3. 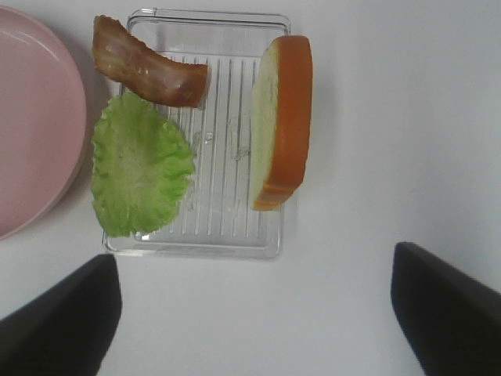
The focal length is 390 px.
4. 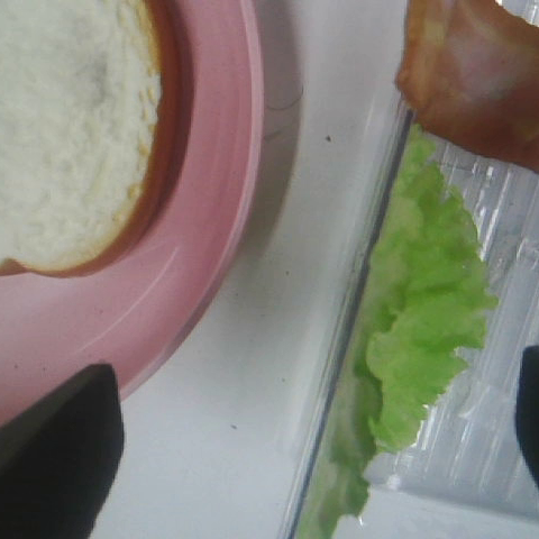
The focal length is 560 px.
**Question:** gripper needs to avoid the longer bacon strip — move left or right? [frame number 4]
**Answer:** left

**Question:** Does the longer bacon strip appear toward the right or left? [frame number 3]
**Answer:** left

